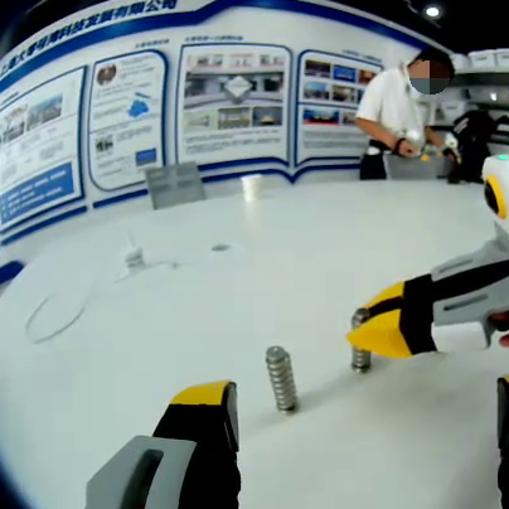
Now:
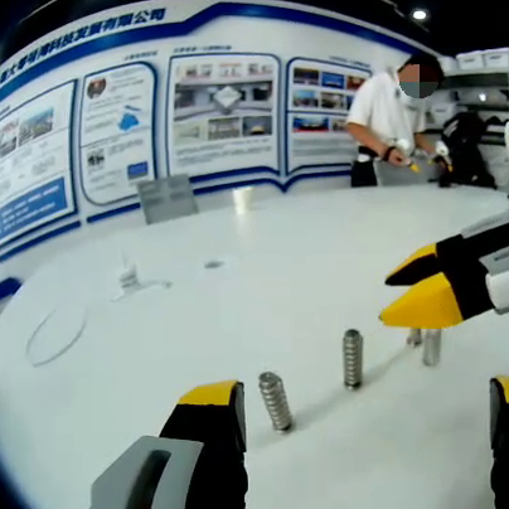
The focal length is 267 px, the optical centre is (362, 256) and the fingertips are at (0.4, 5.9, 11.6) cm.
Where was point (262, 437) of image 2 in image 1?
[266, 418]
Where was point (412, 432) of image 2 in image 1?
[419, 419]
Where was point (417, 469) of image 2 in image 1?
[424, 457]
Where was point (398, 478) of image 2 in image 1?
[405, 465]
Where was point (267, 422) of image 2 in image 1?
[271, 402]
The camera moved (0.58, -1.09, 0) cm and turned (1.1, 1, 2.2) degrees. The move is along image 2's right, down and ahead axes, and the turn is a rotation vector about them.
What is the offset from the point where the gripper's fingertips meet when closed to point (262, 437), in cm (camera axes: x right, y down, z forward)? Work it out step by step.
In image 1: (266, 418)
Lens distortion: too large to triangulate
Estimated depth: about 15.5 cm
Right of the camera: about -7.4 cm
Down from the camera: about 13.4 cm
Offset = (right, down, depth) - fingertips = (-7.4, 13.4, 15.5) - (0.4, 5.9, 11.6) = (-7.8, 7.5, 3.9) cm
Would closing now pinch that exact spot? no
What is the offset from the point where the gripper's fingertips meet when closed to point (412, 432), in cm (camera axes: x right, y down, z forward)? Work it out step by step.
In image 1: (419, 419)
Lens distortion: too large to triangulate
Estimated depth: about 16.5 cm
Right of the camera: about 3.7 cm
Down from the camera: about 13.1 cm
Offset = (right, down, depth) - fingertips = (3.7, 13.1, 16.5) - (0.4, 5.9, 11.6) = (3.3, 7.2, 4.9) cm
Would closing now pinch that exact spot? no
